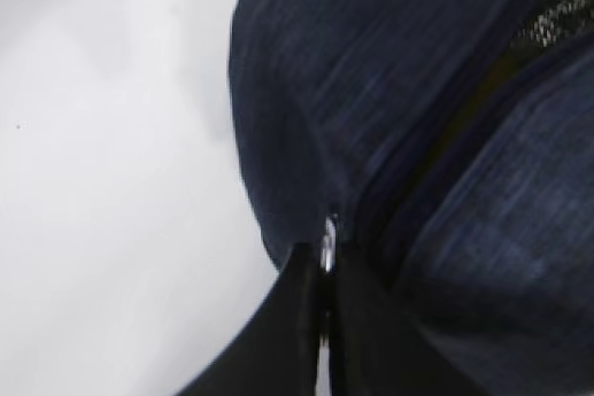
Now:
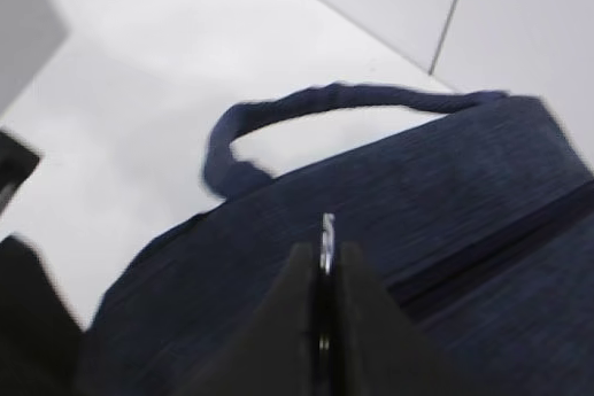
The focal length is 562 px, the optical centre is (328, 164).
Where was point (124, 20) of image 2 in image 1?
out of view
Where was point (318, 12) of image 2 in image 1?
out of view
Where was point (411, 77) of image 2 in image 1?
out of view
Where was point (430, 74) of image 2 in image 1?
out of view
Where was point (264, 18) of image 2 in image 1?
out of view
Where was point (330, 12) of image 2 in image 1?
out of view
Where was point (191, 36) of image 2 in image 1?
out of view
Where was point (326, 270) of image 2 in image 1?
on the gripper
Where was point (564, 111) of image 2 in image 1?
out of view
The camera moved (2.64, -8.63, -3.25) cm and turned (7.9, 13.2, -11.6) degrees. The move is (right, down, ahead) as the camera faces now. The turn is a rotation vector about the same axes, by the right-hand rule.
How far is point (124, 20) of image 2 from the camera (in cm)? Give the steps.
In image 1: out of view, so can't triangulate
Depth ≈ 59.7 cm
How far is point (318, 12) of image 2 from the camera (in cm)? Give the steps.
In image 1: out of view, so can't triangulate
Depth ≈ 63.1 cm
